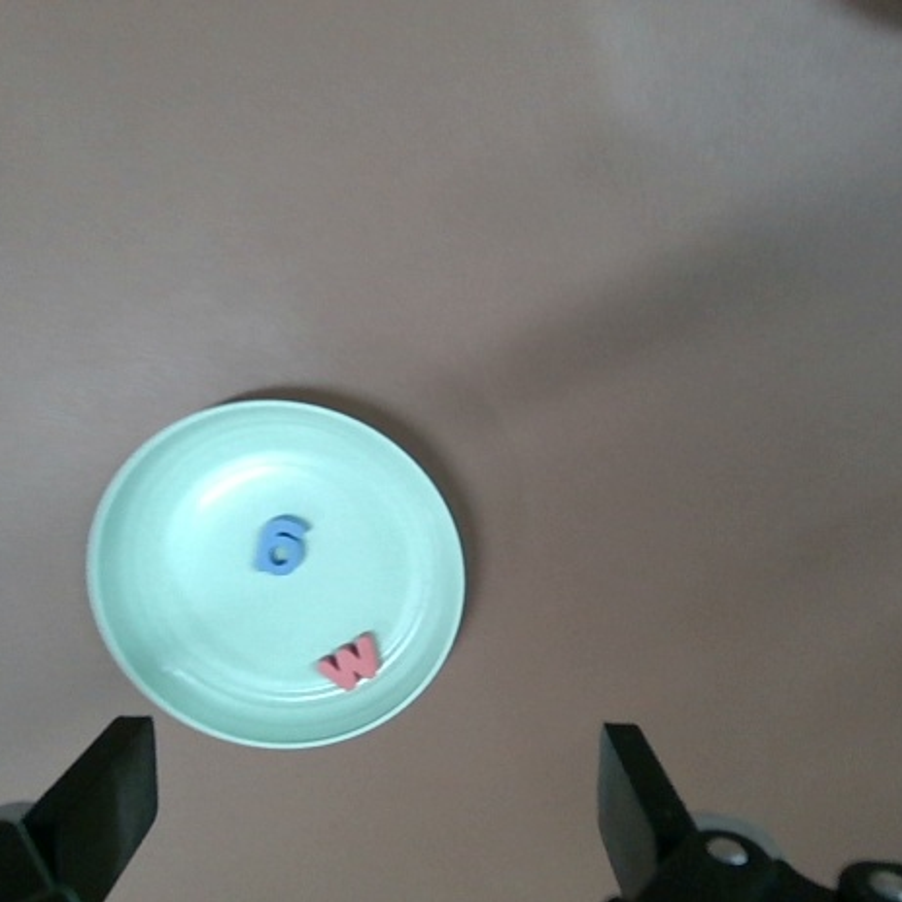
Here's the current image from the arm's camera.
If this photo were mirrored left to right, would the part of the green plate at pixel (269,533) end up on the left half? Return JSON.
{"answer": "no"}
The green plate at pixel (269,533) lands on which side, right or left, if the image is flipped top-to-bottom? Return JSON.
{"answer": "left"}
